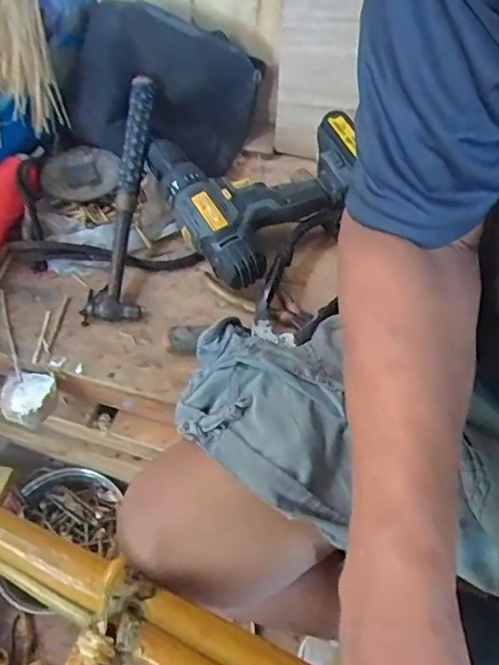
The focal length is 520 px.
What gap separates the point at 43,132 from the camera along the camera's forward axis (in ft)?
2.19

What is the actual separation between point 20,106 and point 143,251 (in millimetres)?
238

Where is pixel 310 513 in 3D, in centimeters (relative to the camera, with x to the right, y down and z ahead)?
(3.8, 11.4, 32.9)

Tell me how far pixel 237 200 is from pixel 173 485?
1.019 feet

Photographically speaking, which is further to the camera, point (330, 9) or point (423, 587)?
point (330, 9)

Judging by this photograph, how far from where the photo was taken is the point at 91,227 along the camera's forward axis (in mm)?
595

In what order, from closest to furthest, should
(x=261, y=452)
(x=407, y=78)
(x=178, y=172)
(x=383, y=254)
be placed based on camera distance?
(x=407, y=78) → (x=383, y=254) → (x=261, y=452) → (x=178, y=172)

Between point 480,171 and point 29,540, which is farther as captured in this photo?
point 29,540

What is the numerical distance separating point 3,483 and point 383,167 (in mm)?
626

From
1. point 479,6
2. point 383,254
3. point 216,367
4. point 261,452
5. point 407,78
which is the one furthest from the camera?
point 216,367

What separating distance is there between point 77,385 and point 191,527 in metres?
0.25

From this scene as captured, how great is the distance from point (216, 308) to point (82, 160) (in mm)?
277

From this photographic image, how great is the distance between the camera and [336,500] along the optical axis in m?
0.34

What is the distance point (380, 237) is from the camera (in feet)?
0.95

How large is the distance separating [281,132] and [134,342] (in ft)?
1.11

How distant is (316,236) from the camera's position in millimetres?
586

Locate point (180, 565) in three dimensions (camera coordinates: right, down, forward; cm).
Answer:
(-4.7, 15.8, 35.3)

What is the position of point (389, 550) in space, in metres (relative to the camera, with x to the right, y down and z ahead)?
(0.059, 0.093, 0.222)

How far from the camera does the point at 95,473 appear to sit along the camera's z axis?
0.70m

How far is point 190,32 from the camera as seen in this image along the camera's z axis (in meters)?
0.61

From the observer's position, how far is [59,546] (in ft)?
1.18

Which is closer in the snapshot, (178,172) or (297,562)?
(297,562)

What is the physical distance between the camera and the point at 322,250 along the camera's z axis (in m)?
0.58
